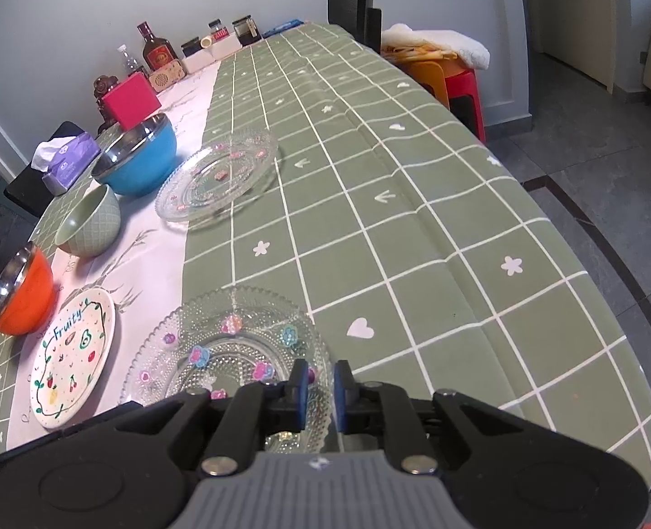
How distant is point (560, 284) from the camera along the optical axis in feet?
0.538

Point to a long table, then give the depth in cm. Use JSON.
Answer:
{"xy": [416, 234], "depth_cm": 22.3}

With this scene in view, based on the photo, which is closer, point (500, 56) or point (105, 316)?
point (105, 316)

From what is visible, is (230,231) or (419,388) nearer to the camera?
(419,388)

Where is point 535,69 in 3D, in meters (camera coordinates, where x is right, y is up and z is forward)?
(1.500, 1.429, 1.808)

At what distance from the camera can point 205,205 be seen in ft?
1.087

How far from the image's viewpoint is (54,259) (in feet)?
1.415

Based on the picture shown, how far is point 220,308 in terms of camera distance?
0.209 metres

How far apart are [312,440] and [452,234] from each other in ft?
0.505

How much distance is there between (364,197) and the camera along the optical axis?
264 millimetres

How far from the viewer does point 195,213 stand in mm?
325

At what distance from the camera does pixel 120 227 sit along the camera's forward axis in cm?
38.4

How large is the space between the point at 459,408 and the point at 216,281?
0.217m

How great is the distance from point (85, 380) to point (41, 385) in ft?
0.293

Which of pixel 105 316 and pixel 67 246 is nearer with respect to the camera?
pixel 105 316

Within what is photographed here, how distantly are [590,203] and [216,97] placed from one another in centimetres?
135.7

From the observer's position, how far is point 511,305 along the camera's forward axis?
0.169 m

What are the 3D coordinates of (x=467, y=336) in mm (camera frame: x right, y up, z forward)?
(76, -37, 168)
